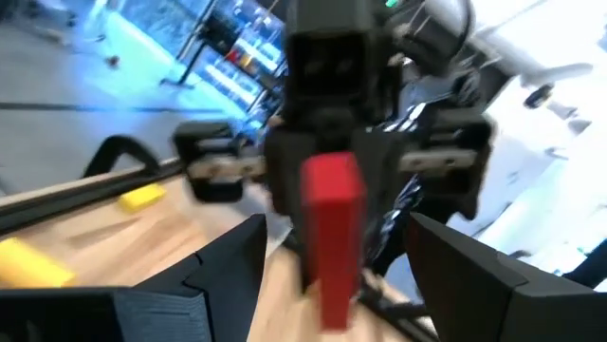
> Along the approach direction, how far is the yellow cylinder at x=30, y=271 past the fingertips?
10.9 cm
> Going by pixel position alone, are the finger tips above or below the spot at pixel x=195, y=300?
above
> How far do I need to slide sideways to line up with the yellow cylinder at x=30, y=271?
left by 23.6 cm
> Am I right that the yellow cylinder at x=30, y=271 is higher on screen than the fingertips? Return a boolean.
false
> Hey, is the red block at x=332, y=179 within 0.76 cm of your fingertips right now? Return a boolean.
false
